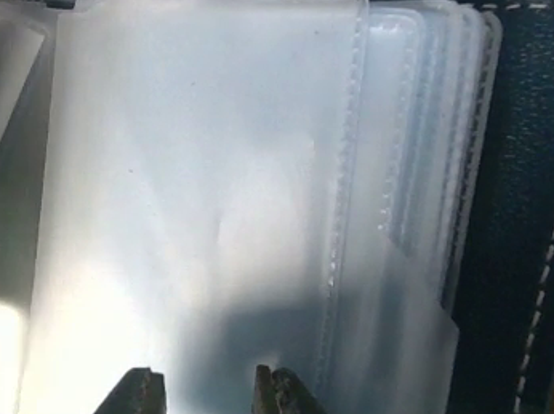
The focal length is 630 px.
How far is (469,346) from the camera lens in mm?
88

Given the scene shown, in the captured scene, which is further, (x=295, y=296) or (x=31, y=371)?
(x=31, y=371)

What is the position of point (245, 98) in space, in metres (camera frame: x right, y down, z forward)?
(-0.005, -0.016, 0.093)

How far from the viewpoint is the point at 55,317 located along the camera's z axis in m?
0.112

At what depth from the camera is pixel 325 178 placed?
3.47 inches

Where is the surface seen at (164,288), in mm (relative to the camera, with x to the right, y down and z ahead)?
(-18, 13, 101)

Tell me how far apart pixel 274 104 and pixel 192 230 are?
0.024 metres

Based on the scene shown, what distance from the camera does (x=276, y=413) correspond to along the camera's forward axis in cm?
8.1

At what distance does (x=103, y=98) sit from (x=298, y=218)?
4.2 centimetres

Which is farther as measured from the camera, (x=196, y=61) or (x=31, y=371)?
(x=31, y=371)

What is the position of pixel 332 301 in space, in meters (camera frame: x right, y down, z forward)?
(0.007, 0.013, 0.089)

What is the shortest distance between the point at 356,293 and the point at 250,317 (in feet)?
0.055

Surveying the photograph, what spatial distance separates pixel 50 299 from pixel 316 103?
6.2 centimetres

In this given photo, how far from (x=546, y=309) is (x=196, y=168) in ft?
0.173

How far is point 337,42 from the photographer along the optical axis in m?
0.086

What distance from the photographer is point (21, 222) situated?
0.392ft

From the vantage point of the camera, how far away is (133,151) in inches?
4.02

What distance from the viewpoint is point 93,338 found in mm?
108

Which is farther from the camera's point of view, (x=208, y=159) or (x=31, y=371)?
(x=31, y=371)

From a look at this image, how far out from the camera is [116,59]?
0.104 metres

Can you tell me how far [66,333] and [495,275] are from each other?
0.072m
